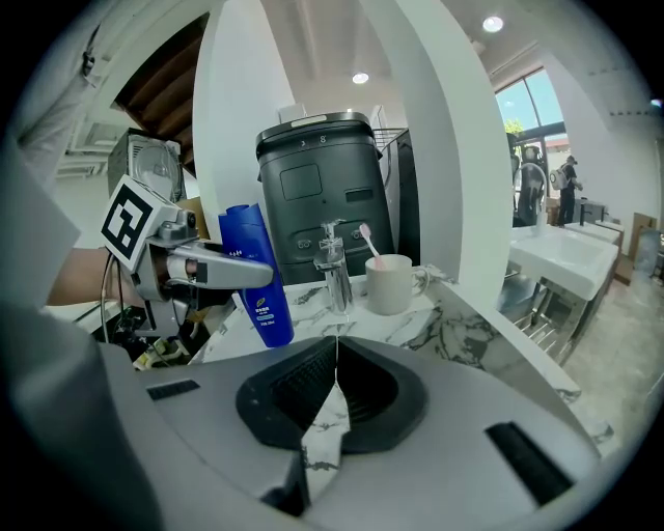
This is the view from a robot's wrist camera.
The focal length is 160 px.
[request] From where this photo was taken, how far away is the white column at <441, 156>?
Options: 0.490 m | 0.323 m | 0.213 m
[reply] 0.323 m
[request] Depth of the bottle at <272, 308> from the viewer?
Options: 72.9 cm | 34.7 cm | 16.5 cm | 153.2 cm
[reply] 16.5 cm
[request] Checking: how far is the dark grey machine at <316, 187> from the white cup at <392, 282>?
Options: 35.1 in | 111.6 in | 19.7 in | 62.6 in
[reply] 19.7 in
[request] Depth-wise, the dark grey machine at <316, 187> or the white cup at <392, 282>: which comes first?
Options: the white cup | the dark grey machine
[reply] the white cup
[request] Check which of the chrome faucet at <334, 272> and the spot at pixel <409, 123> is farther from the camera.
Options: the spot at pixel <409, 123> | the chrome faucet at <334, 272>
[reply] the spot at pixel <409, 123>
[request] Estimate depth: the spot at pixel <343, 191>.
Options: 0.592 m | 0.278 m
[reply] 0.592 m
